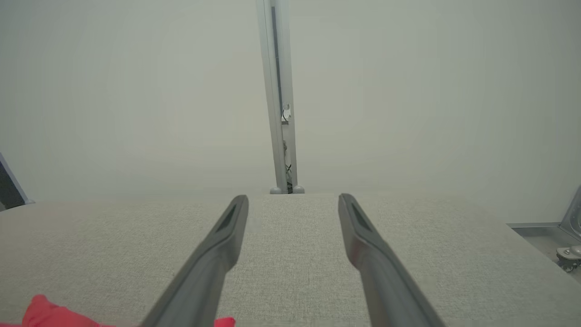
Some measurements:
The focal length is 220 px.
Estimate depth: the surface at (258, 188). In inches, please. It's about 30 in away.
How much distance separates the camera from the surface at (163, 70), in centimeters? The depth is 64 cm.
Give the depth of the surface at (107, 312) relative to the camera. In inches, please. It's 9 in away.
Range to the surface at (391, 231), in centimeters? It's roughly 31 cm from the lens.
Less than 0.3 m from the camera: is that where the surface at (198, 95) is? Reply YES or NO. NO
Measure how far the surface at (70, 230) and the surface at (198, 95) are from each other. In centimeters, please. Roughly 44 cm in a straight line.
